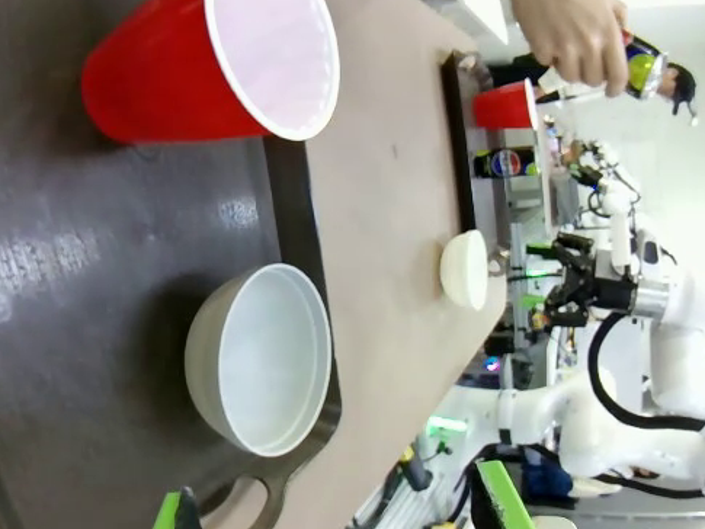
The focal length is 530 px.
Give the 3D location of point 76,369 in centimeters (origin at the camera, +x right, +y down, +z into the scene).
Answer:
(-13.6, 5.1, 23.1)

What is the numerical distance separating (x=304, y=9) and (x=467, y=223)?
0.672 m

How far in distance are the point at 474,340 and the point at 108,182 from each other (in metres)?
0.778

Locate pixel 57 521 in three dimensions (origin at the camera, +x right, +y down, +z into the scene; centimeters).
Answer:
(-14.4, 12.7, 21.0)

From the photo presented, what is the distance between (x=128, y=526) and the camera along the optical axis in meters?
0.251

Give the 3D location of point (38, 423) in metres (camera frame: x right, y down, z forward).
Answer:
(-0.147, 0.074, 0.209)

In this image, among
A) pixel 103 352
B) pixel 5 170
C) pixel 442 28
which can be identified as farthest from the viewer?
pixel 442 28

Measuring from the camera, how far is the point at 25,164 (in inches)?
8.22

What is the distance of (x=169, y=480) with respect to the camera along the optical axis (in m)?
0.281

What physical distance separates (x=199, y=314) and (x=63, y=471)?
0.371 ft

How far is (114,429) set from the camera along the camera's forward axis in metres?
0.250

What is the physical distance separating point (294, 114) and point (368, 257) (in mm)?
310

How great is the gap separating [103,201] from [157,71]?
0.282ft

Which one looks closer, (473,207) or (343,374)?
(343,374)

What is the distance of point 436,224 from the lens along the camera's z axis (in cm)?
74.9

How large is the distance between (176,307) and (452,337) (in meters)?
0.572

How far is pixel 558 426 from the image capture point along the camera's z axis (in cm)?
100.3

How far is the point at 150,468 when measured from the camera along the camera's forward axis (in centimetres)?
26.9

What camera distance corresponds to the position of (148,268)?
279 millimetres

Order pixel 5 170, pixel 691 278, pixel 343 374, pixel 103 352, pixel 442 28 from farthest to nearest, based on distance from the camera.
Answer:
pixel 442 28 > pixel 691 278 > pixel 343 374 > pixel 103 352 > pixel 5 170

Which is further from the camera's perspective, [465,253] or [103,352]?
[465,253]

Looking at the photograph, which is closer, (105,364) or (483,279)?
(105,364)

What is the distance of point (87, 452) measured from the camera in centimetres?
23.2
